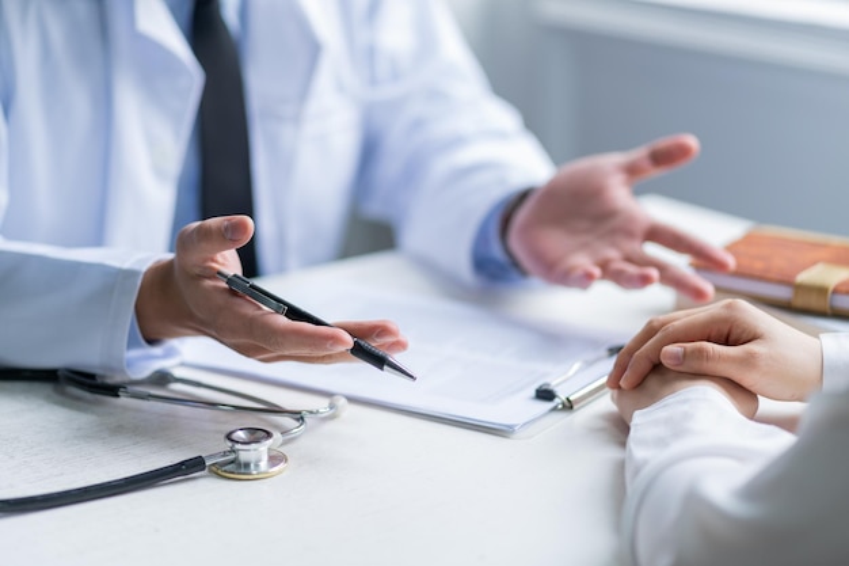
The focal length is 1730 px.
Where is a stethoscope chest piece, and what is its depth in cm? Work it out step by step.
Position in the image: (251, 456)
Opposite edges: (209, 466), (282, 452)
Size in the image = √((282 − 209)² + (466 − 452)²) = 74 px
True size ≈ 4.5 cm
Depth = focal length × true size / size in the image = 1730 × 4.5 / 74 = 105.2 cm
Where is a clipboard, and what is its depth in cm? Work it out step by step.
Position in the image: (441, 356)
Opposite edges: (185, 340), (608, 368)
Size in the image = √((608 − 185)² + (368 − 340)²) = 424 px
True size ≈ 29.9 cm
Depth = focal length × true size / size in the image = 1730 × 29.9 / 424 = 122.0 cm
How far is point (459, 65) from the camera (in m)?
1.742
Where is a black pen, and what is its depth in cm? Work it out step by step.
Position in the image: (312, 319)
Opposite edges: (219, 272), (415, 378)
Size in the image = √((415 − 219)² + (378 − 272)²) = 223 px
True size ≈ 14.2 cm
Depth = focal length × true size / size in the image = 1730 × 14.2 / 223 = 110.2 cm
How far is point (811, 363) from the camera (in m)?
1.102
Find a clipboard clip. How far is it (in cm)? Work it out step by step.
Position in the image: (583, 391)
Opposite edges: (540, 399), (624, 346)
Size in the image = √((624 − 540)² + (399 − 346)²) = 99 px
True size ≈ 6.6 cm
Depth = focal length × true size / size in the image = 1730 × 6.6 / 99 = 115.3 cm
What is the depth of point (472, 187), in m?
1.574
